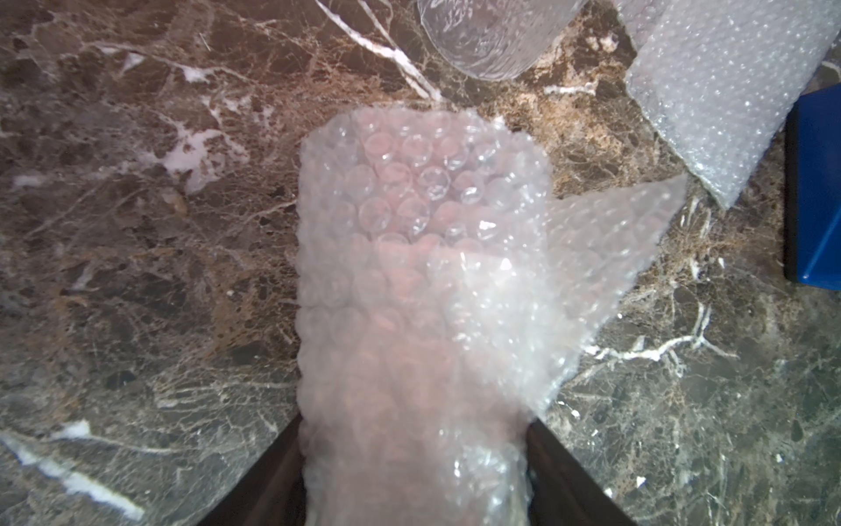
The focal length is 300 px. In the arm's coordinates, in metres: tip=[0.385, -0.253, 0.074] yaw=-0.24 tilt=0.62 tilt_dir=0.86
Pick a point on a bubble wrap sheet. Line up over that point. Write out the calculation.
Bubble wrap sheet: pixel (728, 57)
Spot straight below the gripper: (377, 369)
Error right in the picture ≈ 0.259 m
Error up in the picture ≈ 0.196 m
Picture right, in the arm's axes = (cos(yaw), sin(yaw)) = (cos(-0.24), sin(-0.24)) = (0.971, -0.238)
Picture up, in the arm's axes = (-sin(yaw), cos(yaw)) = (0.238, 0.971)
Move = error right * picture right + error up * picture up = 0.259 * (0.971, -0.238) + 0.196 * (0.238, 0.971) = (0.298, 0.129) m
New position = tip + move = (0.385, -0.253) + (0.298, 0.129) = (0.683, -0.124) m
Length of the move = sqrt(0.298^2 + 0.129^2) = 0.325 m
Lined up before moving (within 0.02 m)? 0.325 >= 0.02, so no
